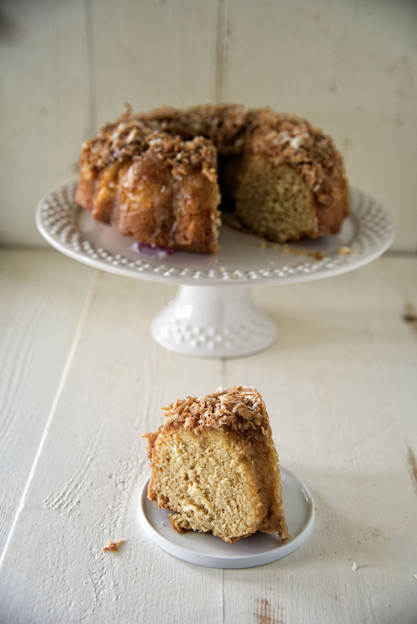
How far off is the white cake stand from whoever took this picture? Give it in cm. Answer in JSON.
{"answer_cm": 75.5}
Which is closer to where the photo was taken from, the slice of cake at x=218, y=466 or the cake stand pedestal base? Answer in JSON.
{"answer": "slice of cake"}
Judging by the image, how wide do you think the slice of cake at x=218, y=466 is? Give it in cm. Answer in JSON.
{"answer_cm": 8.7}
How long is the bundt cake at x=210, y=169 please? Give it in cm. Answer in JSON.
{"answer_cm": 22.3}
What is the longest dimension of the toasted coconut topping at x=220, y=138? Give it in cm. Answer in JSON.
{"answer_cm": 21.6}
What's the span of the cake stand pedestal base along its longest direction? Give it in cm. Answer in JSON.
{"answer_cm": 10.9}
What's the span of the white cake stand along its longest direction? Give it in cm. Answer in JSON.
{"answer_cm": 28.7}
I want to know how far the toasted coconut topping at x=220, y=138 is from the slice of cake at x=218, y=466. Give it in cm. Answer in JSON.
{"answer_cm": 34.1}
